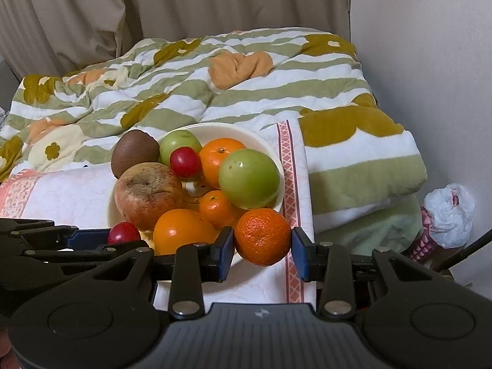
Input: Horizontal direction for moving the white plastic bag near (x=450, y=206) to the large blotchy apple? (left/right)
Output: left
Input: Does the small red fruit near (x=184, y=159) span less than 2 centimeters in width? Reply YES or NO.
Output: NO.
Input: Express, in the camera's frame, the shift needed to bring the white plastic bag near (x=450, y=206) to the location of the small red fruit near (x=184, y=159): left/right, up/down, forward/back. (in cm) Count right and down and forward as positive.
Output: (-53.2, -9.5, -24.7)
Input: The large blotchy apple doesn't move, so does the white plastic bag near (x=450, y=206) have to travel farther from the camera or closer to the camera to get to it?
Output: closer
